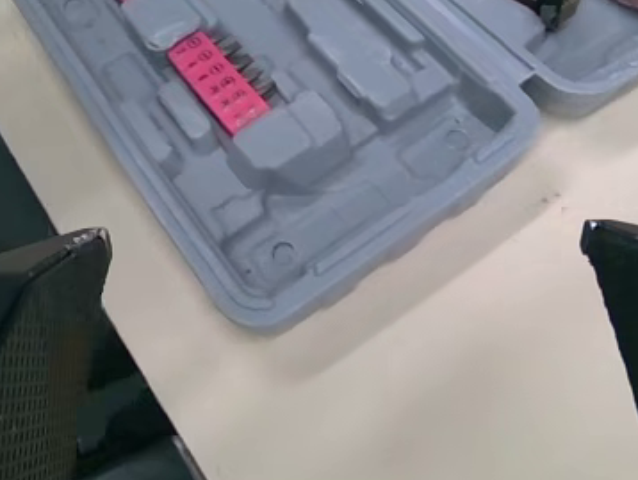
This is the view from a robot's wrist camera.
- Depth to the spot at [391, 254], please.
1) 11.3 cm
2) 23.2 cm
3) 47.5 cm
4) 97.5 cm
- 2
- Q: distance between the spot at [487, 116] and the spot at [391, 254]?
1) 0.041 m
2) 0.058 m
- 2
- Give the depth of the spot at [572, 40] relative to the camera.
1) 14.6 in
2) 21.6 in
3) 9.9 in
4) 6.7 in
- 3
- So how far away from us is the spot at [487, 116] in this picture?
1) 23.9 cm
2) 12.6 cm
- 1
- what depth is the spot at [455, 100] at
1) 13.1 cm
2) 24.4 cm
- 2
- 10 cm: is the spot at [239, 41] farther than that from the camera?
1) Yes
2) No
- 1
